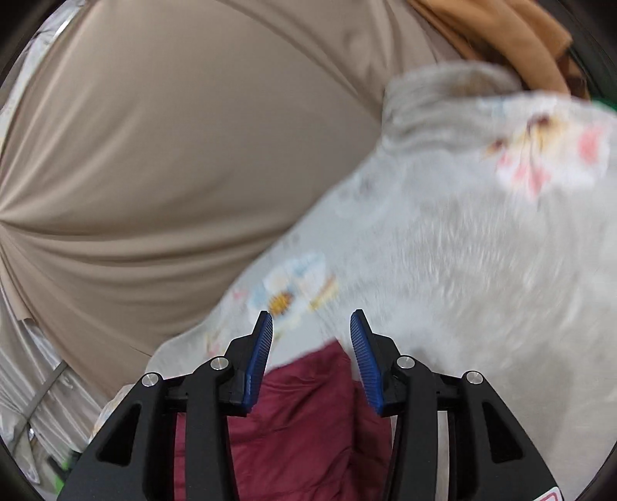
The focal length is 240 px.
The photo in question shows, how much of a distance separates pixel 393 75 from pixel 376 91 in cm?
5.6

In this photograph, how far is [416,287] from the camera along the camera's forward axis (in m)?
0.228

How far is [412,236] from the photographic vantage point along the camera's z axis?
0.911ft

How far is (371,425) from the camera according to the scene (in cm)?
15.3

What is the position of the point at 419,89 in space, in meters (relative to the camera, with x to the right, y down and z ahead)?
(0.210, -0.319, 0.333)

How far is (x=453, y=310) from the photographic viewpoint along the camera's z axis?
17.7 centimetres

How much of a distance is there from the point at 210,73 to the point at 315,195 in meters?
0.369

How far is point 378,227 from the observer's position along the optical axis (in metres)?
0.336

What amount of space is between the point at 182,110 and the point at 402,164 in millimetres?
438

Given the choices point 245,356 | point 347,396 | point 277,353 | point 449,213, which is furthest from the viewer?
point 277,353

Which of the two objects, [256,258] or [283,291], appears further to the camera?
[256,258]

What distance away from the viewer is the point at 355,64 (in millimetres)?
366

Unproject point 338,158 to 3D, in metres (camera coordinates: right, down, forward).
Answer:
(0.067, -0.224, 0.506)

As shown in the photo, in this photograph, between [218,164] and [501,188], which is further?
[218,164]

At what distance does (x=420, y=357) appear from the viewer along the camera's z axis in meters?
0.171

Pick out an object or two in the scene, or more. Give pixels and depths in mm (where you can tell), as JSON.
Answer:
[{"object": "maroon garment", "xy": [308, 404]}, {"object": "beige sheet", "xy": [173, 153], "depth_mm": 393}]

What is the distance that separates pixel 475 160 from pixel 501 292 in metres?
0.215

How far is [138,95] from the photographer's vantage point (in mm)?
312
